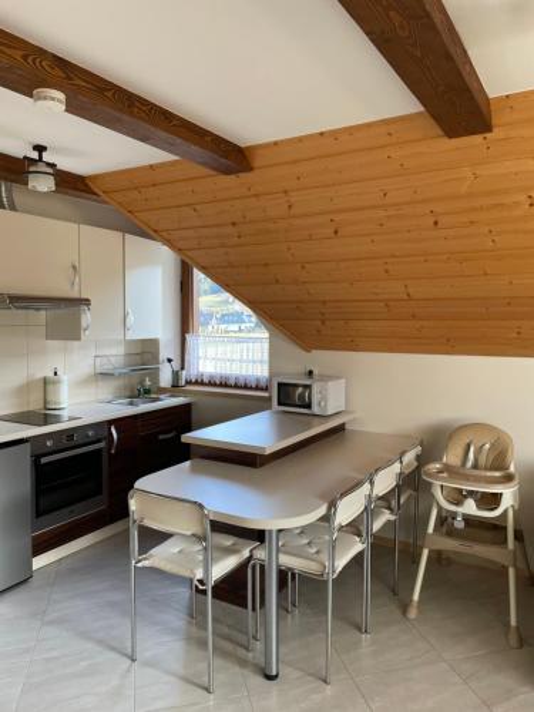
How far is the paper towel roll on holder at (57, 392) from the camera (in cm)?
381.4
